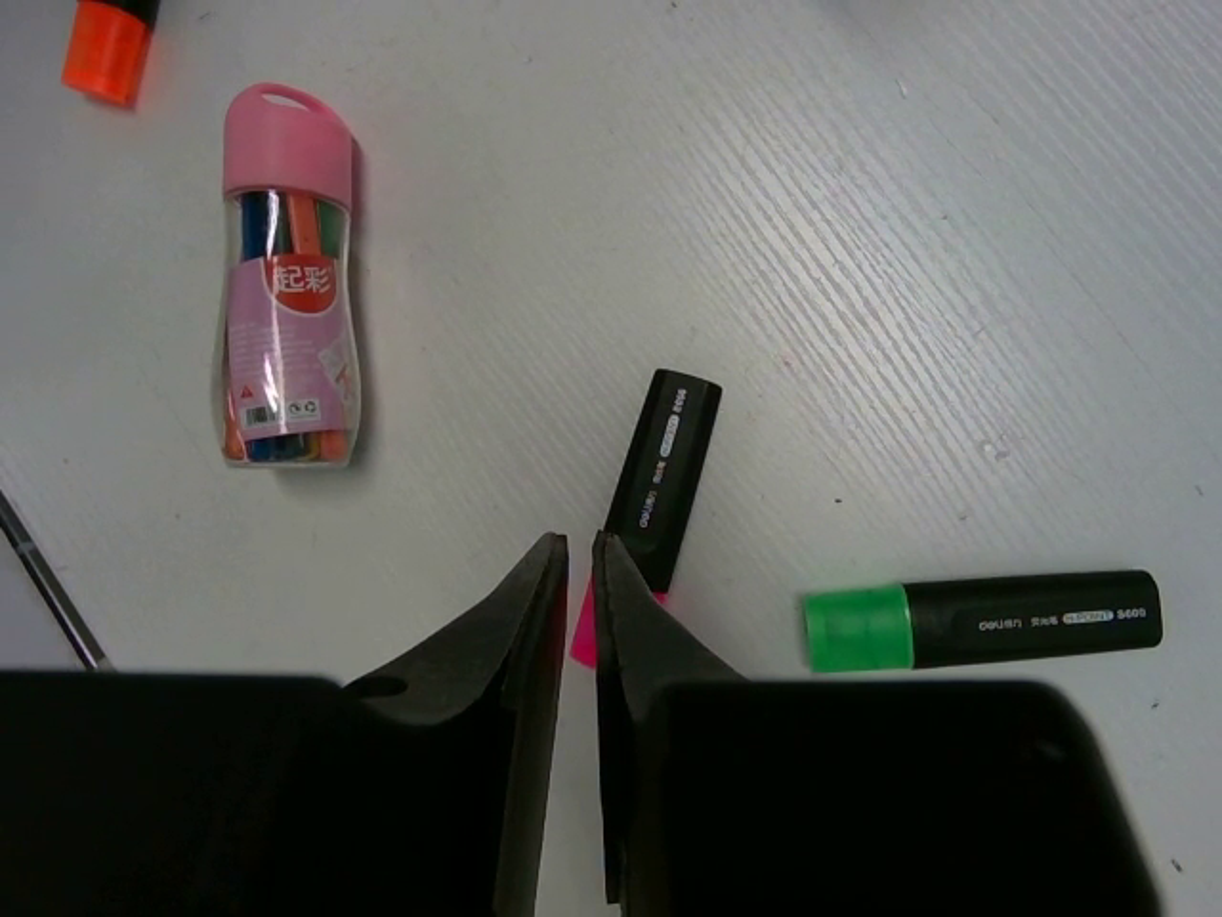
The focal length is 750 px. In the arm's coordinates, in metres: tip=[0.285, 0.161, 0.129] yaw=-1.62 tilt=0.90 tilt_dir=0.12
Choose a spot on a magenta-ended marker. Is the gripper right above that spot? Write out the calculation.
Magenta-ended marker: pixel (659, 478)
Where the gripper would land: (655, 517)
Error right in the image ≈ 0.000 m
Error up in the image ≈ 0.013 m
Image right, in the arm's axes = (cos(yaw), sin(yaw)) = (cos(-1.62), sin(-1.62)) = (-0.049, -0.999)
Image up, in the arm's axes = (-sin(yaw), cos(yaw)) = (0.999, -0.049)
Move = error right · image right + error up · image up = 0.000 · (-0.049, -0.999) + 0.013 · (0.999, -0.049) = (0.013, -0.001) m
New position = tip + move = (0.285, 0.161) + (0.013, -0.001) = (0.298, 0.160) m
Length of the move = √(0.013² + (-0.001)²) = 0.013 m
Lined up (within 0.02 m)? 0.013 < 0.02, so yes
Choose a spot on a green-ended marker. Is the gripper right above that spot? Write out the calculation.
Green-ended marker: pixel (913, 625)
Where the gripper would land: (655, 517)
Error right in the image ≈ 0.082 m
Error up in the image ≈ -0.031 m
Image right, in the arm's axes = (cos(yaw), sin(yaw)) = (cos(-1.62), sin(-1.62)) = (-0.049, -0.999)
Image up, in the arm's axes = (-sin(yaw), cos(yaw)) = (0.999, -0.049)
Move = error right · image right + error up · image up = 0.082 · (-0.049, -0.999) + (-0.031) · (0.999, -0.049) = (-0.035, -0.080) m
New position = tip + move = (0.285, 0.161) + (-0.035, -0.080) = (0.250, 0.081) m
Length of the move = √((-0.035)² + (-0.080)²) = 0.087 m
Lined up (within 0.02 m)? 0.087 ≥ 0.02, so no
